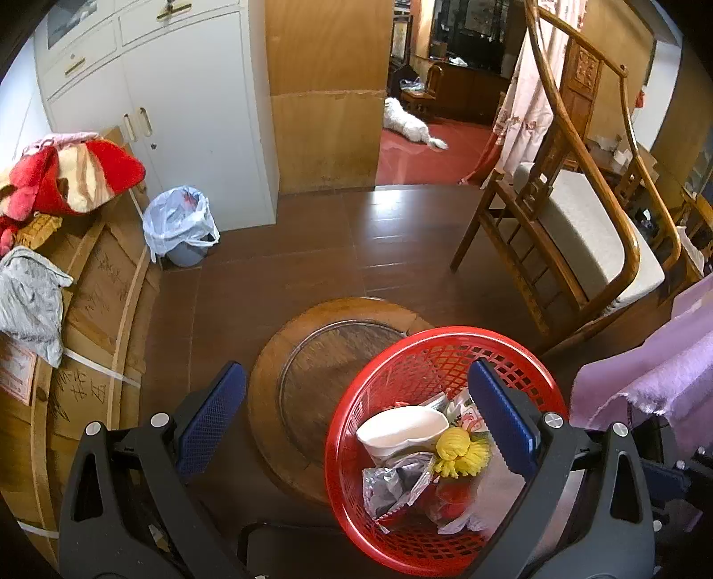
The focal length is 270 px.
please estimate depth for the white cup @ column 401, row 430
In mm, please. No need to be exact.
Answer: approx. 239 millimetres
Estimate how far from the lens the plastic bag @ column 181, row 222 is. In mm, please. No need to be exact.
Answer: approx. 761 millimetres
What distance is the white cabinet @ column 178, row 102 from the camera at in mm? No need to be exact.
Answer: approx. 566 millimetres
